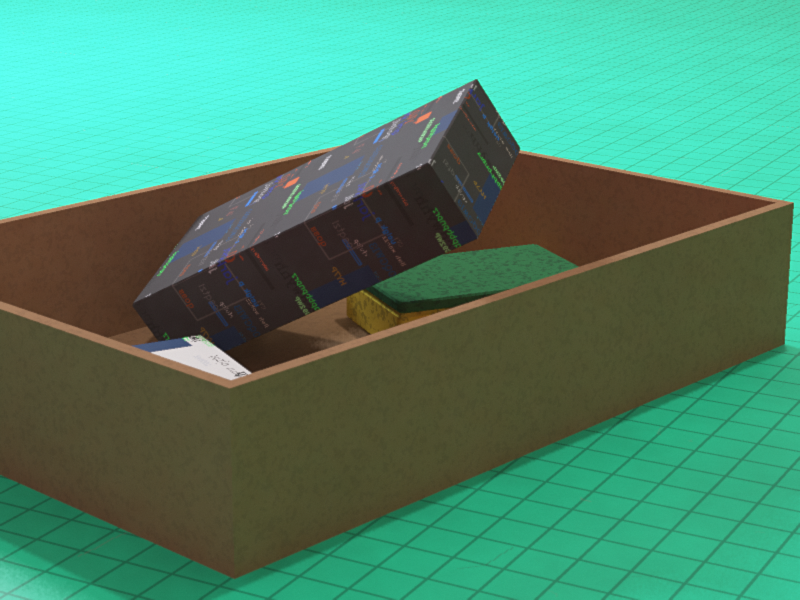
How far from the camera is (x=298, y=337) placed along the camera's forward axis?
950 mm

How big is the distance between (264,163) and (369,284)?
189mm

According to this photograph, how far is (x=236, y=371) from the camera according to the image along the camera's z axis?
0.811 m

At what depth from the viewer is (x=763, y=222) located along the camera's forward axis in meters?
0.911

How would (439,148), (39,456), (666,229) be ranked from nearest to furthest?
(39,456)
(439,148)
(666,229)

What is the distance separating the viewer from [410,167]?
0.813 metres

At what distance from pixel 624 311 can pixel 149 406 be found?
0.798ft

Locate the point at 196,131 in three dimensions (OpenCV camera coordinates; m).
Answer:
(-0.160, -0.133, 1.456)

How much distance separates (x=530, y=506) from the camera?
750 millimetres

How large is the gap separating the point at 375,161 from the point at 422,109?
4.7 centimetres

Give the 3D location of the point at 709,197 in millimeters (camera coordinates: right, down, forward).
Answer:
(160, -53, 956)

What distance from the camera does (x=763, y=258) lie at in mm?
918

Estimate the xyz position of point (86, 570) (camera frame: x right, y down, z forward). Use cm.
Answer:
(-11.7, 10.1, 69.2)

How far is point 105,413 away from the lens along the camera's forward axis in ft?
2.358

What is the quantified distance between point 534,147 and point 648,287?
1.856 ft

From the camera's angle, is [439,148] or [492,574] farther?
[439,148]

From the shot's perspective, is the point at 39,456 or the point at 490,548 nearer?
the point at 490,548

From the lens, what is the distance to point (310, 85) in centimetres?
164.8

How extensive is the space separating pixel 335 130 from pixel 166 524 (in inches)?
30.96

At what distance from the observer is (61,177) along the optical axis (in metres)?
1.304

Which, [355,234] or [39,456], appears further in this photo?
[355,234]

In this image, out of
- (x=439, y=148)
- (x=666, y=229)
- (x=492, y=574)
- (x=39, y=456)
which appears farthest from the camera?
(x=666, y=229)

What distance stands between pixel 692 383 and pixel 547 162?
0.610 feet
